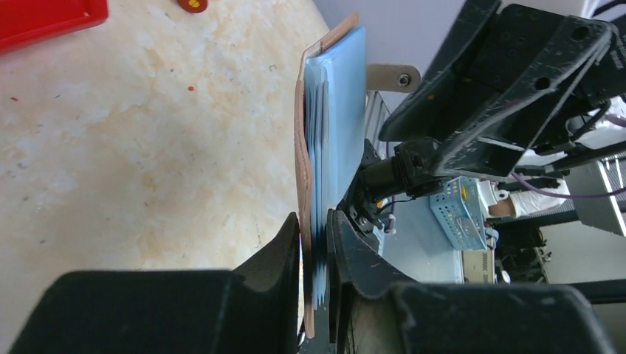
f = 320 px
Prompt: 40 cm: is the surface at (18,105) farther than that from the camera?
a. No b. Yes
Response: a.

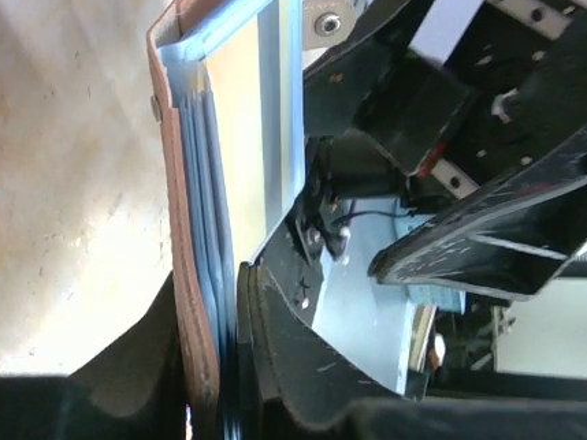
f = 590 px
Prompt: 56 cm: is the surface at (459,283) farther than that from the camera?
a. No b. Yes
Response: a.

